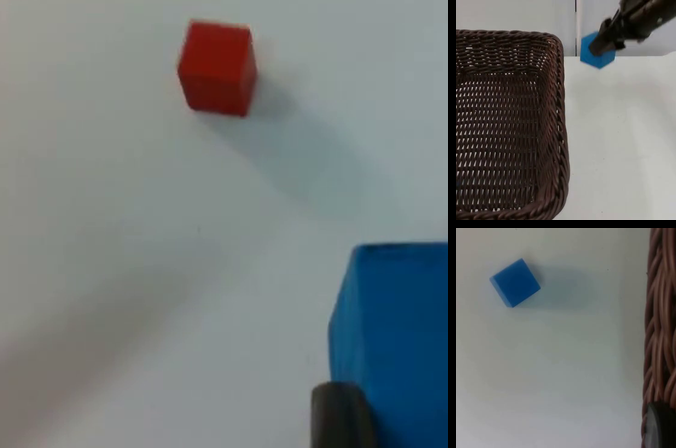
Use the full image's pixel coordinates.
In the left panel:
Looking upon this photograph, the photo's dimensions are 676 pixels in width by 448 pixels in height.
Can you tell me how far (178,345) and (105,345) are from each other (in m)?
0.030

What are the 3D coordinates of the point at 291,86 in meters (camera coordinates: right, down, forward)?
(0.032, -0.065, 0.347)

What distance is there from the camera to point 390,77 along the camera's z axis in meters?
0.343

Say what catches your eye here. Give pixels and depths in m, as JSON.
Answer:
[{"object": "small red block", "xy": [216, 68], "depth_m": 0.319}]

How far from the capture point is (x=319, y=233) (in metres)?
0.316

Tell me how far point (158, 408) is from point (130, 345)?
0.029m

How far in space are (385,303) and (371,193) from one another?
21.8cm

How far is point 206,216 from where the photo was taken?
325 millimetres

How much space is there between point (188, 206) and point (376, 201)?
8.3 cm

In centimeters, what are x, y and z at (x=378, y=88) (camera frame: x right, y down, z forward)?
(7.2, -6.3, 34.2)

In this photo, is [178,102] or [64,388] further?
[178,102]

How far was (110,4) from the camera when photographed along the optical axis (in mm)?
378

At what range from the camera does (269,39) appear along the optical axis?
0.359m

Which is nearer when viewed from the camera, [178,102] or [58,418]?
[58,418]

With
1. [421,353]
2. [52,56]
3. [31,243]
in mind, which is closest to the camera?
[421,353]

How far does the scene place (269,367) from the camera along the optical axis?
295 mm

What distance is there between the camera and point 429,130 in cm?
33.0

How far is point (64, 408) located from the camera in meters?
0.297
